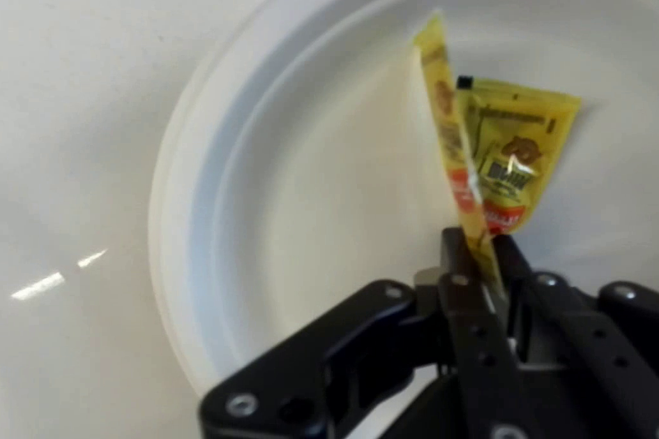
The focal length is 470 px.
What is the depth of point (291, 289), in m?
0.174
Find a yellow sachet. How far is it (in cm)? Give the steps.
Pixel: (430, 39)
Edges: (426, 24), (485, 282)
Apparent size = √((485 - 426)² + (282 - 24)²) = 265 px
Actual size ≈ 8.4 cm
Depth = focal length · actual size / apparent size = 470 · 8.4 / 265 = 14.9 cm
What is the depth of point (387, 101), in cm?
15.3
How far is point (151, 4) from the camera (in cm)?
14.1
